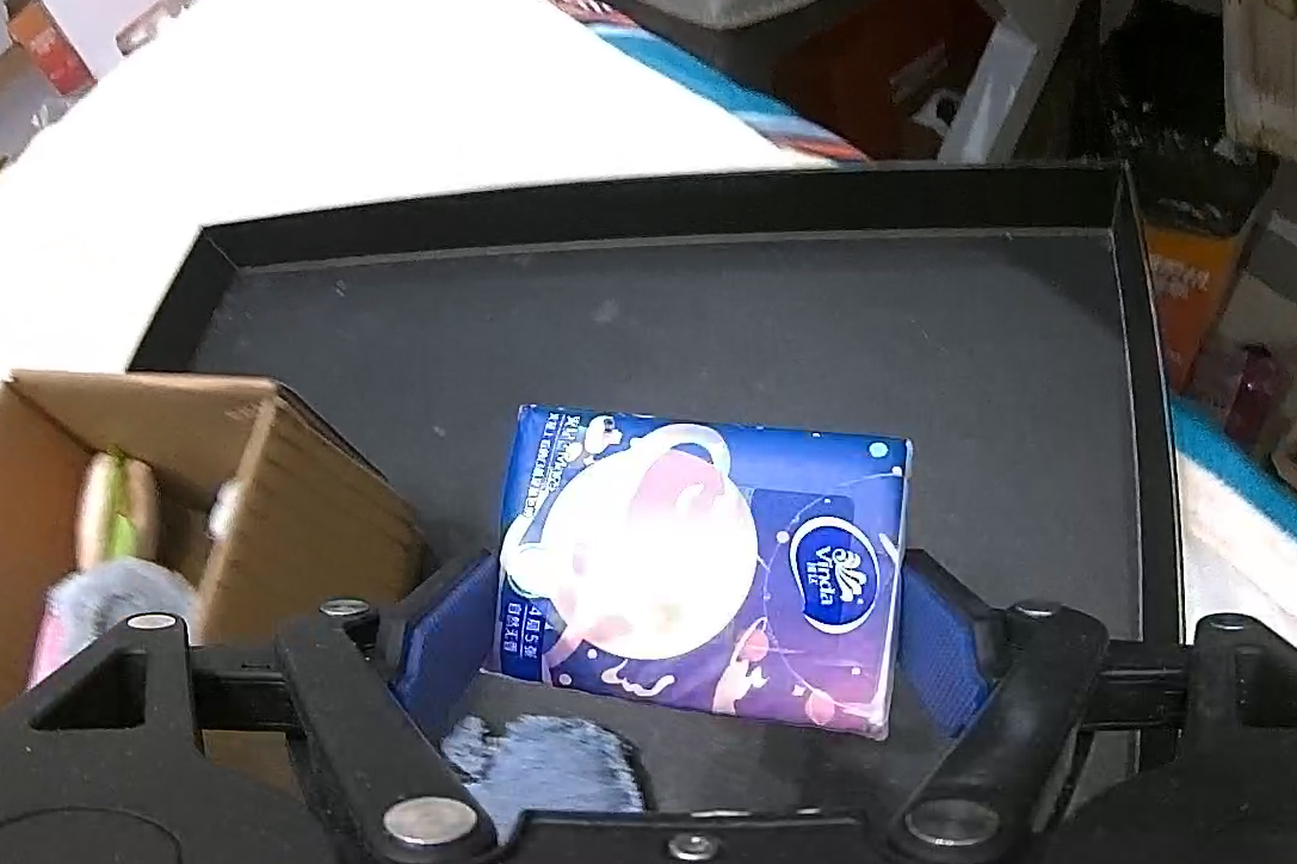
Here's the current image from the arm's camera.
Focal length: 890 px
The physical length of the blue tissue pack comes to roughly 6 cm.
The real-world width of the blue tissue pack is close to 4 cm.
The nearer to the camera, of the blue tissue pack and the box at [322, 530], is the blue tissue pack.
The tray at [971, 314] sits 29 cm from the camera.
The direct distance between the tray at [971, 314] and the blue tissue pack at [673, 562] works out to 20 cm.
